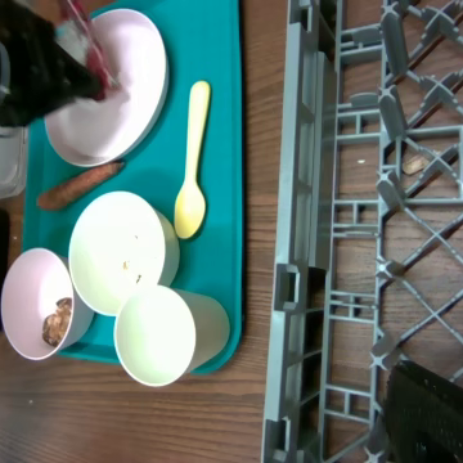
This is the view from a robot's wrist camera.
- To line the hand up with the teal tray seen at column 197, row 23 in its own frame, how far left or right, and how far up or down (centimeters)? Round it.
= right: 1; up: 9
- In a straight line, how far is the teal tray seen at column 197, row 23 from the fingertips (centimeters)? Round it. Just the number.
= 43
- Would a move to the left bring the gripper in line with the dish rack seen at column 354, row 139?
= nope
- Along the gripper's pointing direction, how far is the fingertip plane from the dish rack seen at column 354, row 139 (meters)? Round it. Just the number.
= 0.26
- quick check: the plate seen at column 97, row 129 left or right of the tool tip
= left
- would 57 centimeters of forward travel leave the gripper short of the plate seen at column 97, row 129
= nope
